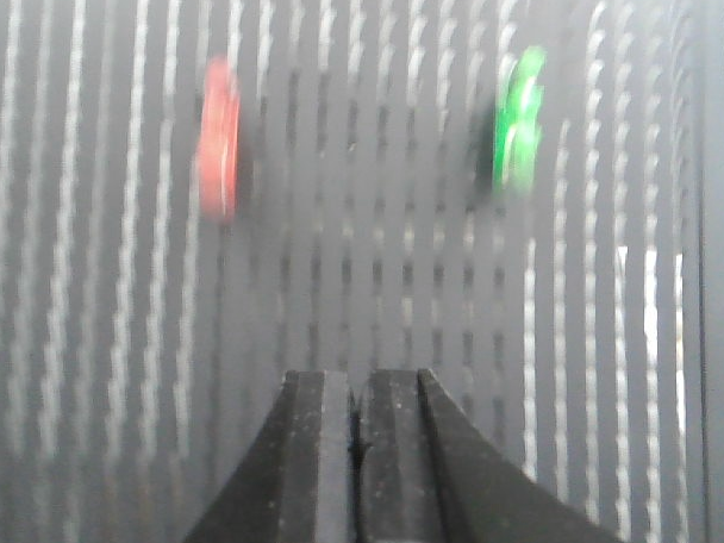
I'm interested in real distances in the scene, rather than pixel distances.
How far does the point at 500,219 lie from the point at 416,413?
233 millimetres

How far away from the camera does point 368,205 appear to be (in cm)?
31.7

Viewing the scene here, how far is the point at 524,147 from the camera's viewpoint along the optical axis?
0.296 meters

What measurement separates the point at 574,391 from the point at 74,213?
0.913 ft

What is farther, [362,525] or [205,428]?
[205,428]

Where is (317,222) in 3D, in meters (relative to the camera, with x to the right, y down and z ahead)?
(-0.024, -0.027, 0.315)

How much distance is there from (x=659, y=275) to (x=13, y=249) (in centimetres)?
34.2

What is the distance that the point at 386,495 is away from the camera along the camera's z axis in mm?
79

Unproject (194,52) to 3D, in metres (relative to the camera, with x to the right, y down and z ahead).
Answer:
(-0.091, -0.119, 0.318)

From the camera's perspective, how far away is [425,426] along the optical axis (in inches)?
3.77

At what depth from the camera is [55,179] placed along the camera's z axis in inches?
12.25

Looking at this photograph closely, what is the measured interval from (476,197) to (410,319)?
7.6 cm

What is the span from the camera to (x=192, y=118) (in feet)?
1.033

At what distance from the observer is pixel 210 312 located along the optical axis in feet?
1.013

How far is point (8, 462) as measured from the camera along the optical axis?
11.90 inches

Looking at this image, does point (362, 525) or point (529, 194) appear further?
point (529, 194)

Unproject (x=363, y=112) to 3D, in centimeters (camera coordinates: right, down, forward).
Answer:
(0.1, -8.7, 31.9)

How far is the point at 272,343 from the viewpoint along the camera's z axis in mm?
309

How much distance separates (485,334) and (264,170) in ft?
0.478

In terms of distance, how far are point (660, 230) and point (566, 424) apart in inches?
4.56

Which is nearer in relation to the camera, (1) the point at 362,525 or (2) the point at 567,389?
(1) the point at 362,525
